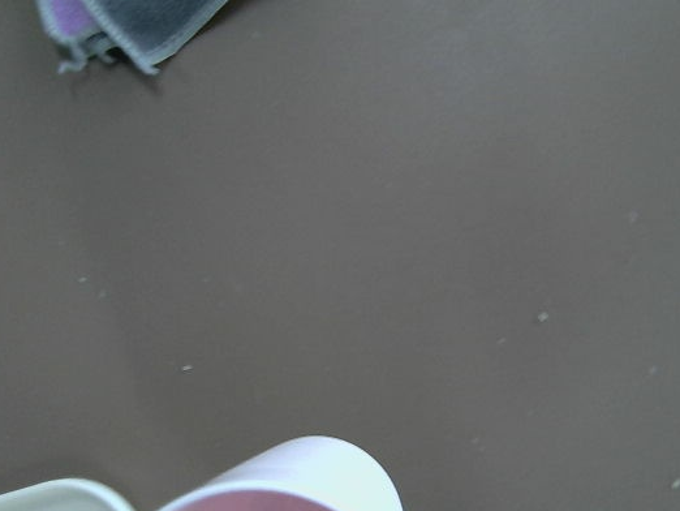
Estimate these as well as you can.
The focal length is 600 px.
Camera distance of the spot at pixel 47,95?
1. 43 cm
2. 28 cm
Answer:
2
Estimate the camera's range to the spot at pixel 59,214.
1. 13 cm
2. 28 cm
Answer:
2
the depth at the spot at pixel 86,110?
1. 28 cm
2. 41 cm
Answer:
1
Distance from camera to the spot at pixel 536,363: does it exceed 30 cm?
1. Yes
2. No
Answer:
2
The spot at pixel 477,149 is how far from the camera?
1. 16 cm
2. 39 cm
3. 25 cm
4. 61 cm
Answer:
3
